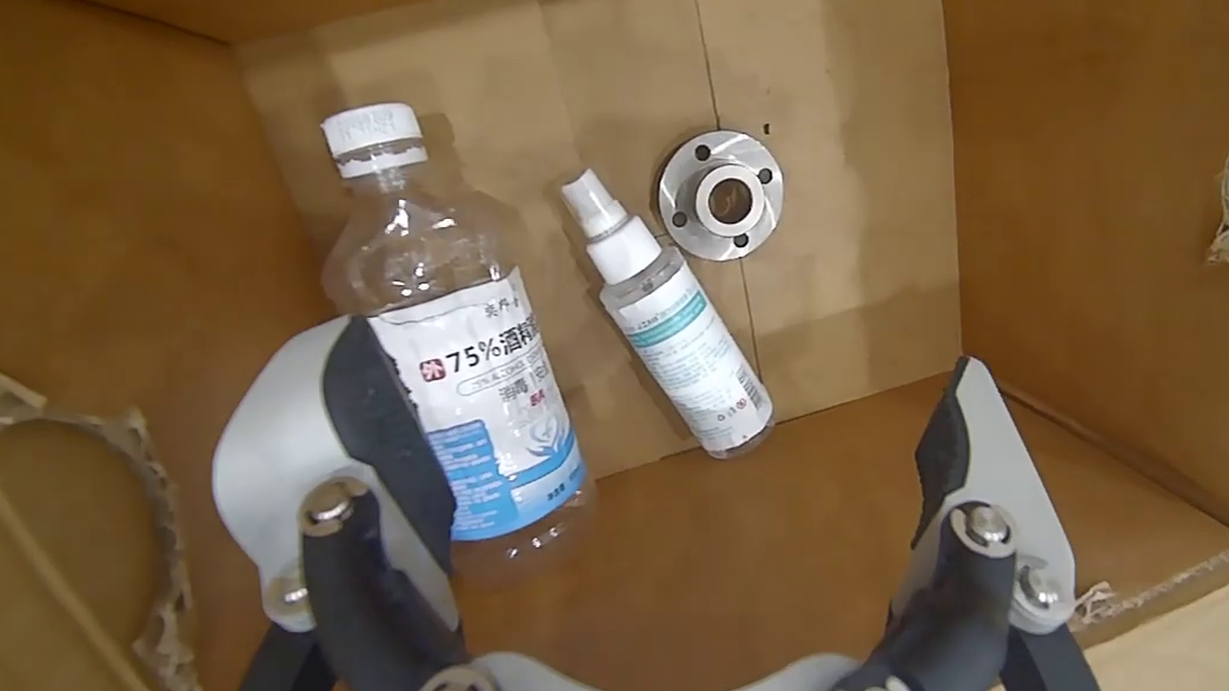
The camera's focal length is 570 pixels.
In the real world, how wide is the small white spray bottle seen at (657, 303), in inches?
1.4 in
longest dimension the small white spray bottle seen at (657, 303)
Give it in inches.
5.4 in
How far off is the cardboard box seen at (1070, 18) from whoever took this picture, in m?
0.188 m
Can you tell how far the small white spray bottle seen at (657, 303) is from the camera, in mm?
224 mm
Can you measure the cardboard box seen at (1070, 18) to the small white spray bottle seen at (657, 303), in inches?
7.0 in
